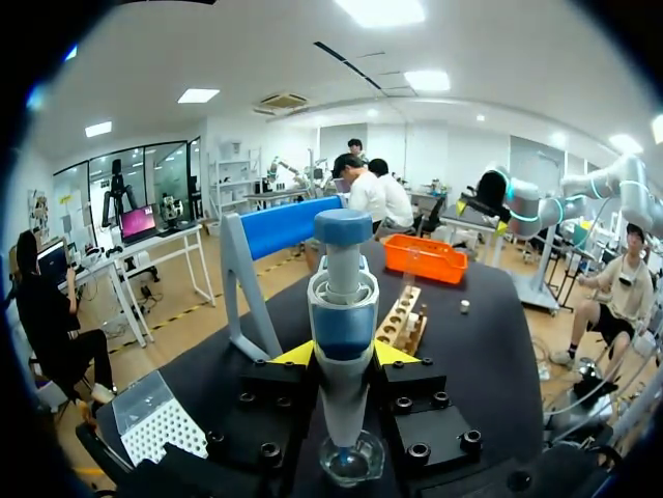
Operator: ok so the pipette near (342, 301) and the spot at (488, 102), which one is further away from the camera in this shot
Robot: The spot at (488, 102)
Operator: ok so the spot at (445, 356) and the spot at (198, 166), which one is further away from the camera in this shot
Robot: The spot at (198, 166)
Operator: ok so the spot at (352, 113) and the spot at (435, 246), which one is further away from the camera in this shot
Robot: The spot at (352, 113)
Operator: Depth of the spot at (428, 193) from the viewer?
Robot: 3.99 m
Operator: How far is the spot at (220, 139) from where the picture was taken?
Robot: 3.74 m
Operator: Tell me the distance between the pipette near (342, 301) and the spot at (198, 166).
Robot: 6.01 m
